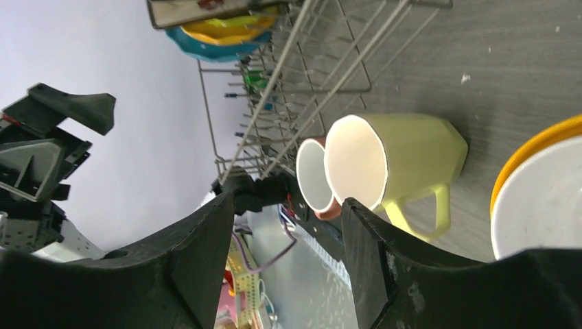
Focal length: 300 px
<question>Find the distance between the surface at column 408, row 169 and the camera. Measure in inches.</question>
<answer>8.7</answer>
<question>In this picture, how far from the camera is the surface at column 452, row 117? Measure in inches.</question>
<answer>11.1</answer>
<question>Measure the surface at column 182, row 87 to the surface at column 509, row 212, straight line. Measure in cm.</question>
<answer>77.0</answer>
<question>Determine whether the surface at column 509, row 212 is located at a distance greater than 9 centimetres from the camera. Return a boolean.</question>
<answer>True</answer>
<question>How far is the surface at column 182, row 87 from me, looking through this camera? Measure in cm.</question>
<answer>77.4</answer>
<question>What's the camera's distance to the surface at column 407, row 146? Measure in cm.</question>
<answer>22.3</answer>
